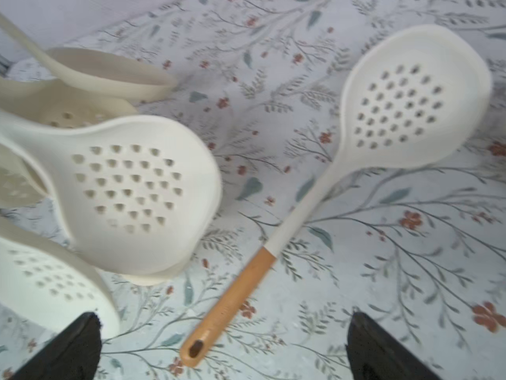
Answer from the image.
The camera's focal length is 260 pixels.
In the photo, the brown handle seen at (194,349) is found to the left of the gripper.
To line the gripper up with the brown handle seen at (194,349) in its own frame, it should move 2.9 centimetres to the left and 15.7 centimetres down.
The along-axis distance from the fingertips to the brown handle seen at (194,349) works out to 9.2 centimetres.
